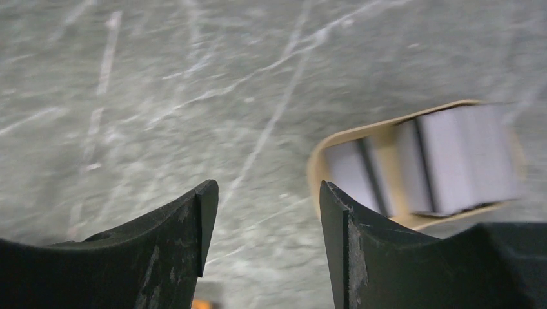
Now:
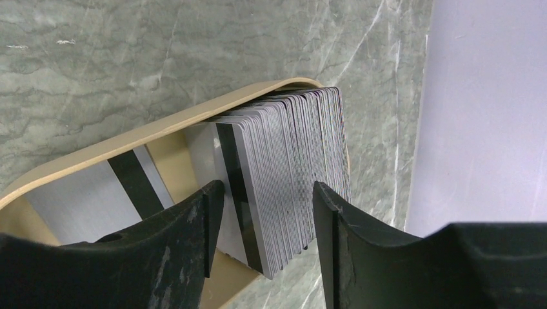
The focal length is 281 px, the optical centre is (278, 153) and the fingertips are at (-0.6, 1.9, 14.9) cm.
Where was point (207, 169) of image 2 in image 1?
[409, 155]
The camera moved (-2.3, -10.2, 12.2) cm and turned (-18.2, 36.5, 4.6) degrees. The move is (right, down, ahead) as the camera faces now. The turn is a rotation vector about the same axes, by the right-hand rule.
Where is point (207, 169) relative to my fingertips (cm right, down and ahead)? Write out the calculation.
In image 1: (409, 155)
Lens distortion: small
With the camera's turn undone = (409, 155) rotated by (18.2, -36.5, -4.6) degrees = (217, 60)
Shift in y = 60 - 169 = -109 px
Pixels from centre = 60 - 153 = -93 px
Depth = (focal length * move down - pixels from centre * move ahead) / shift = (281 * (-10.2) - (-93) * 12.2) / (-109) = (-2866.2 - (-1134.6)) / (-109) = -1731.6 / (-109) = 15.9 cm
Right of the camera = (x - centre x) * depth / focal length = (207 - 278) * 15.9 / 281 = -4.0 cm
Down from the camera = (y - centre y) * depth / focal length = (169 - 153) * 15.9 / 281 = 0.9 cm
From the fingertips = (right, down, depth) - fingertips = (-4.0, 0.9, 15.9) - (-0.6, 1.9, 14.9) = (-3.4, -1.0, 1.0) cm
Would the fingertips close on that exact spot? maybe
